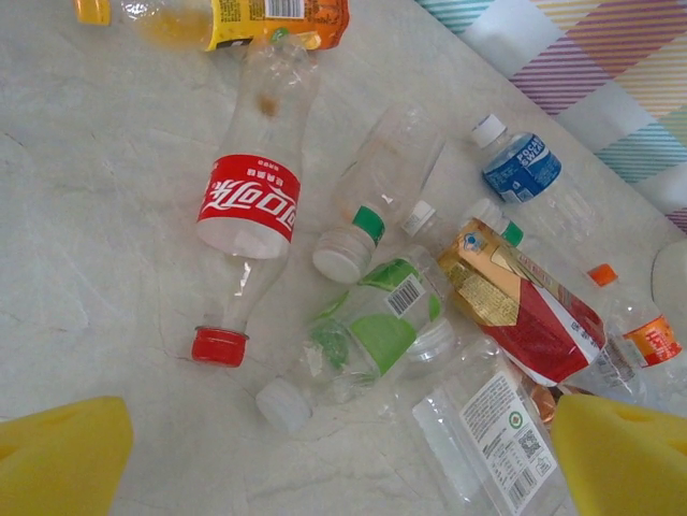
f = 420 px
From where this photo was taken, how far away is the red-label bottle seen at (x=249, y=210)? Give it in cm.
25.2cm
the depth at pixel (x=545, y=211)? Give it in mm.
491mm
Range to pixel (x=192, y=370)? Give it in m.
0.268m
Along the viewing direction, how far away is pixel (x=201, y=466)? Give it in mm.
255mm
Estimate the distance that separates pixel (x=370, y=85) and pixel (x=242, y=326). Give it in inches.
11.2in
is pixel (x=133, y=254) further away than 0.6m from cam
no
